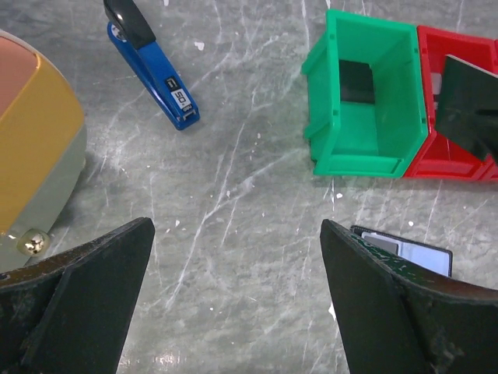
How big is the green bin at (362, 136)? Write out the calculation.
Physical size ≈ 18.6 cm
Edge pixels: (361, 15), (367, 176)
Apparent size = √((367 − 361)² + (176 − 15)²) = 161 px
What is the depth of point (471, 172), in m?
0.399
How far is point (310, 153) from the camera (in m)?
0.392
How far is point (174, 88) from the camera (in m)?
0.325
